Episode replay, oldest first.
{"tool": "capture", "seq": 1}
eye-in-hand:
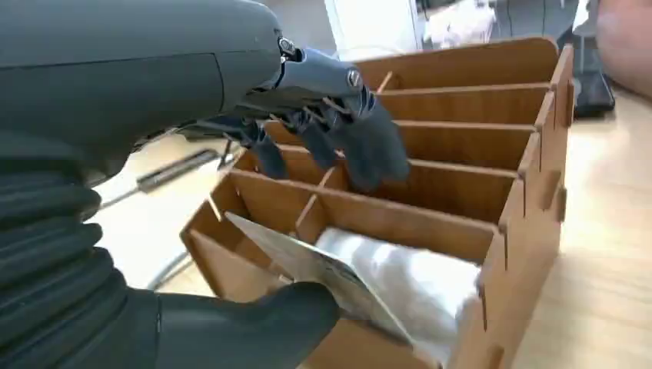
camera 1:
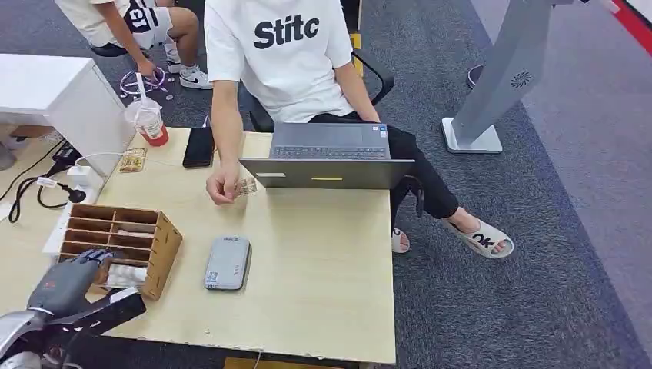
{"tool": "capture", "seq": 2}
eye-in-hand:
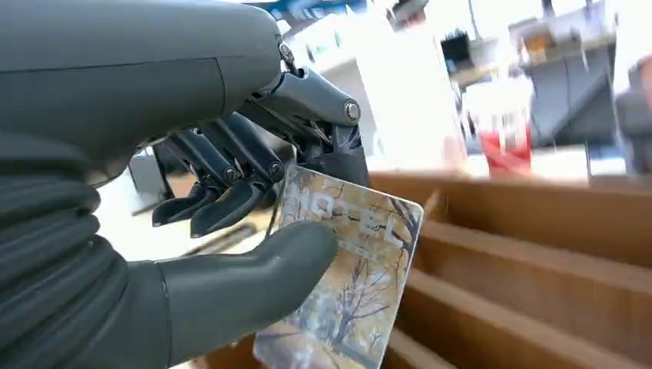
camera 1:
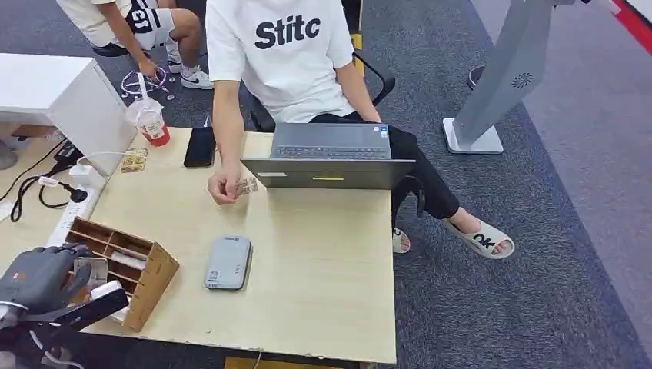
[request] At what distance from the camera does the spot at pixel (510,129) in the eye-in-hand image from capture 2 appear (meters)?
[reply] 0.458
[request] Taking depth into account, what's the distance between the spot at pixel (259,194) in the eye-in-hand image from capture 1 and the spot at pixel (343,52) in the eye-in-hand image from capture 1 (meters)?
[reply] 0.303
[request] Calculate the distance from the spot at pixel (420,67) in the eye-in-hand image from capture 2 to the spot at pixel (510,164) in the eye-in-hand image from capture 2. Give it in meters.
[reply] 0.200
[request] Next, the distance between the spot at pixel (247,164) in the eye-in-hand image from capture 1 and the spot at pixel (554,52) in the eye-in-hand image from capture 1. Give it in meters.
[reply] 0.210
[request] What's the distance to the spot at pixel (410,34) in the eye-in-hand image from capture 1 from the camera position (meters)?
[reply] 0.549
